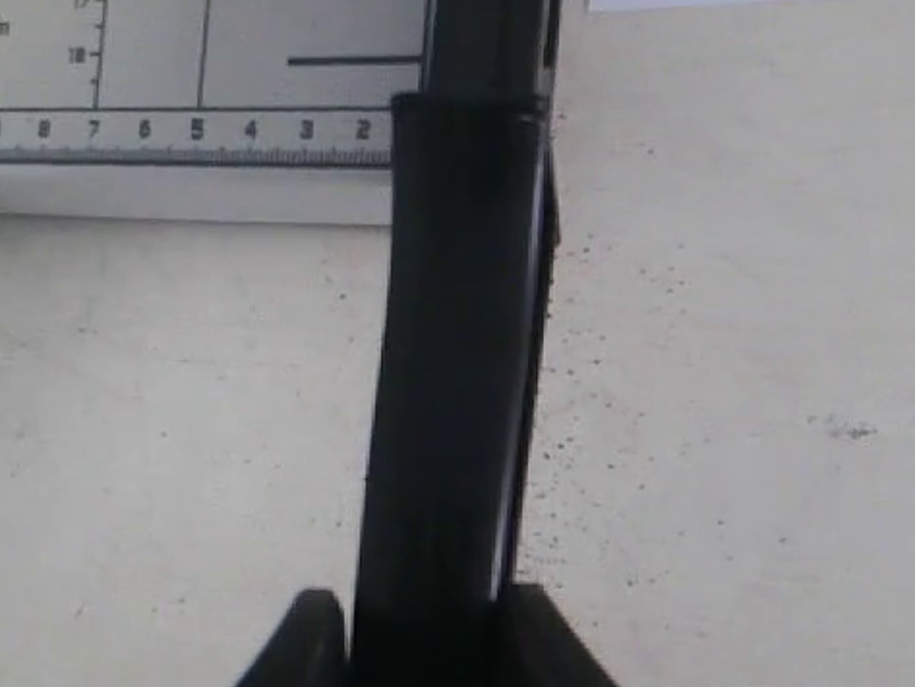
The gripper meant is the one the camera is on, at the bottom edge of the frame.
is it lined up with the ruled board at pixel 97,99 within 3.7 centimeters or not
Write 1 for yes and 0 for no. 0
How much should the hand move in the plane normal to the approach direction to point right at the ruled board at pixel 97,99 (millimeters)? left by 55 millimeters and up by 64 millimeters
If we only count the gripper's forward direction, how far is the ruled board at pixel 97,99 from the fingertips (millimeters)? 77 millimeters
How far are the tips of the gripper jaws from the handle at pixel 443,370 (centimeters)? 4 centimeters
